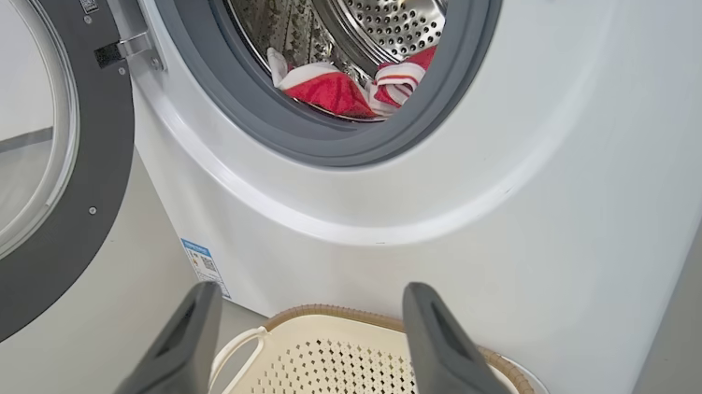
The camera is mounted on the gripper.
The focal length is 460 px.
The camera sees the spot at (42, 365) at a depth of 671 millimeters.
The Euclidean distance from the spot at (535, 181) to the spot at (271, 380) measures 345 millimeters.
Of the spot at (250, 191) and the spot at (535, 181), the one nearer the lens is the spot at (535, 181).
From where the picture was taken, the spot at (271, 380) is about 493 millimeters away.
